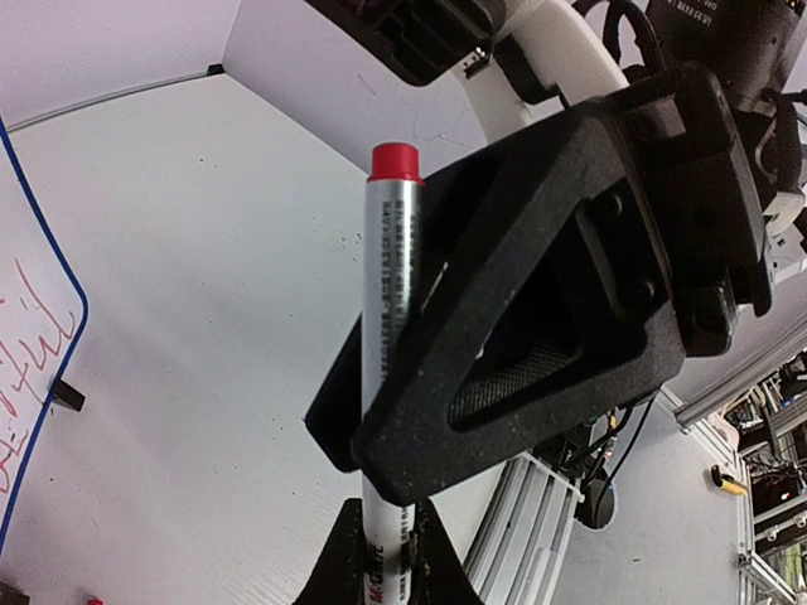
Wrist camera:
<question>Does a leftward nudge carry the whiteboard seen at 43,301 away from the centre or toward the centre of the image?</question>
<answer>away from the centre</answer>
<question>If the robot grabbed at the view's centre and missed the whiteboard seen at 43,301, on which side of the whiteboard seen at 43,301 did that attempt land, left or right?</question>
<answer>right</answer>
